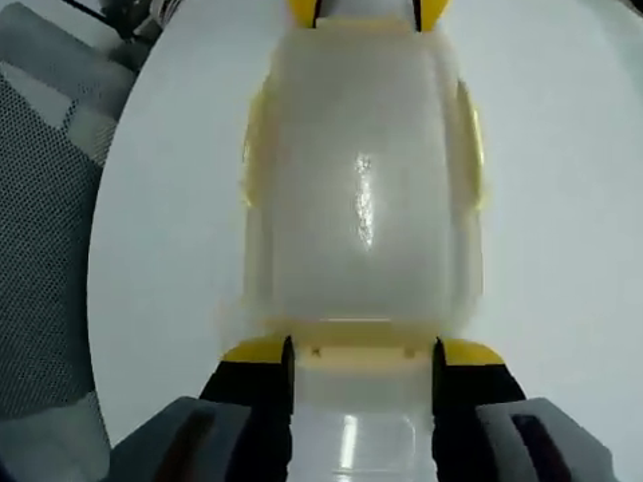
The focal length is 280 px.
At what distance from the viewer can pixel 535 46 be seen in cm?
13.6

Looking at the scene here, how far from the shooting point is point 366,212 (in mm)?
130

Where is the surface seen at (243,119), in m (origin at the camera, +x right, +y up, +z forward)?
(-0.048, 0.070, 0.153)

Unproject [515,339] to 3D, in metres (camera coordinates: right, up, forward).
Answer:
(0.101, -0.056, 0.120)

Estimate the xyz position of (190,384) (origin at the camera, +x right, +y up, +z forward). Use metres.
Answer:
(-0.079, -0.085, 0.139)

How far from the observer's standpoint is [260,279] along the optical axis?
0.138 meters

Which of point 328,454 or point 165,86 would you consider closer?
point 328,454

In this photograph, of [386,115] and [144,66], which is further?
[144,66]

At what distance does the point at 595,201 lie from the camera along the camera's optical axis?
119mm

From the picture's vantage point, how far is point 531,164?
0.129 meters

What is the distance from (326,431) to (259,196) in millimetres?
129

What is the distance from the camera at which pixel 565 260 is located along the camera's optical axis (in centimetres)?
12.0

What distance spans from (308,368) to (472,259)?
97mm

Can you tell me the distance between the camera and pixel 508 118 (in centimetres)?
13.3

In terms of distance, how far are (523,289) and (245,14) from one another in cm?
27.4

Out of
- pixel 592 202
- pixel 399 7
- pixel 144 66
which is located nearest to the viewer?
pixel 592 202

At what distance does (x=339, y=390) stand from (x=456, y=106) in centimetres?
16.6

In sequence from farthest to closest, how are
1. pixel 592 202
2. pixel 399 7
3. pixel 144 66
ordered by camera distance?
pixel 144 66 → pixel 399 7 → pixel 592 202

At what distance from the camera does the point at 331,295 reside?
0.428 feet

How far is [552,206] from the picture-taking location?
0.407 ft

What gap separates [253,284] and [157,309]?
0.224ft

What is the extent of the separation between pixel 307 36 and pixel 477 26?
131 millimetres

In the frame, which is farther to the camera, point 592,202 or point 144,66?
point 144,66
